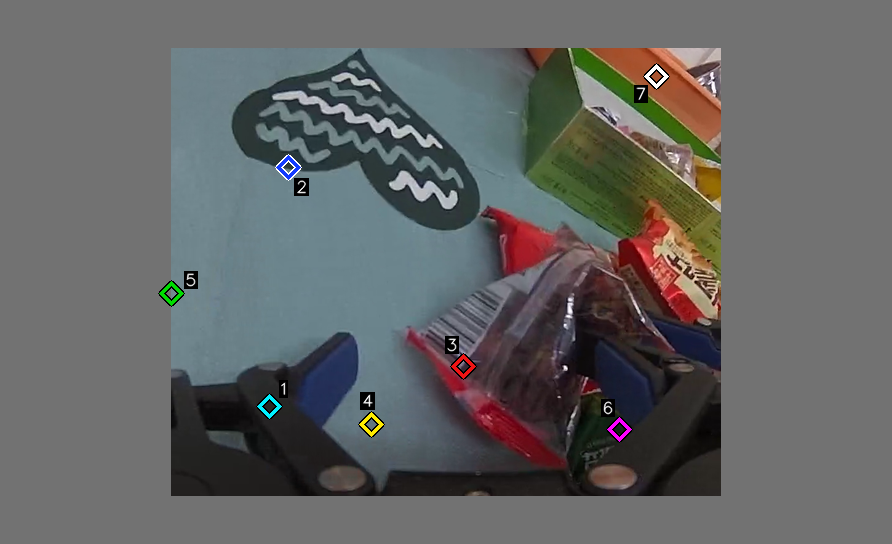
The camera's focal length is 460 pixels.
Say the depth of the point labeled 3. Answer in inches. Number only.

6.1

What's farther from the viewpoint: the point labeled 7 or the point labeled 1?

point labeled 7

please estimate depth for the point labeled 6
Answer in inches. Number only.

6.4

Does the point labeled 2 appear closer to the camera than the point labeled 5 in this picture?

no

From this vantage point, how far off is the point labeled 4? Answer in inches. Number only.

6.0

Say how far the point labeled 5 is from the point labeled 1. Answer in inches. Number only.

3.4

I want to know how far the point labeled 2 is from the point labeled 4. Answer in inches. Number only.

4.9

